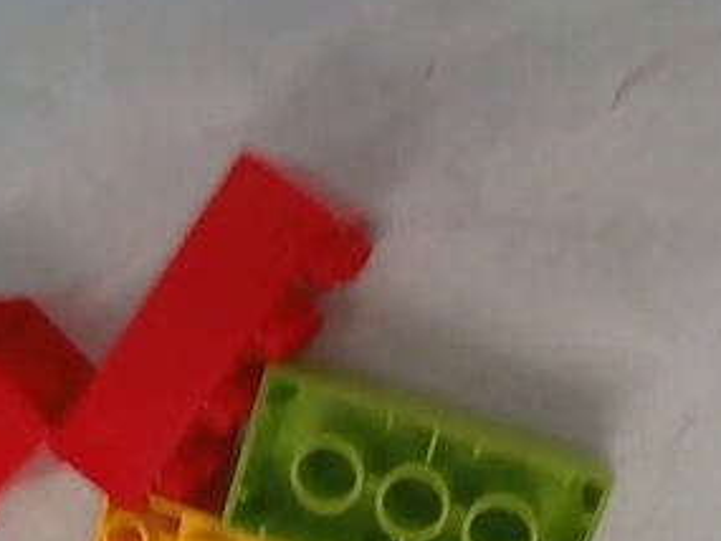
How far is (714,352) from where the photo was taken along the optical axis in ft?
0.59

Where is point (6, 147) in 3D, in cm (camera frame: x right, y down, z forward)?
(-7.1, -2.4, 20.8)

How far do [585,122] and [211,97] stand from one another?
0.07 m

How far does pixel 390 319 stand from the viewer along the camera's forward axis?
193 millimetres

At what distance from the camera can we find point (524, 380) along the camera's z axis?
188mm

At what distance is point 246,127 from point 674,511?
11.0 centimetres

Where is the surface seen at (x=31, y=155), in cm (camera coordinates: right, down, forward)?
(-6.6, -2.2, 20.7)

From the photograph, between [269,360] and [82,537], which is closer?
[269,360]

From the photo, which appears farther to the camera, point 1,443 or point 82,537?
point 82,537

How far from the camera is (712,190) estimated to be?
180 millimetres

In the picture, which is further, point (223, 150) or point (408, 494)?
point (223, 150)

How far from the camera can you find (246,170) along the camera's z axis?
0.17 metres

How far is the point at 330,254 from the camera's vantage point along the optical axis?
169mm

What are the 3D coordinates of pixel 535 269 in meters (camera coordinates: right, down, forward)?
(0.033, 0.000, 0.187)

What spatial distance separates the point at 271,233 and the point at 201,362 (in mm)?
25

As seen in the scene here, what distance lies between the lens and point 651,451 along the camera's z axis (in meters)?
0.18

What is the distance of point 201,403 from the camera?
169 mm

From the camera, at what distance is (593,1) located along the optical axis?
0.18 meters

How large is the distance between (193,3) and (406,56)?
1.68 inches

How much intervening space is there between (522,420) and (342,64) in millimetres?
76

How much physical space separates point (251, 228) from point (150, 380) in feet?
0.10
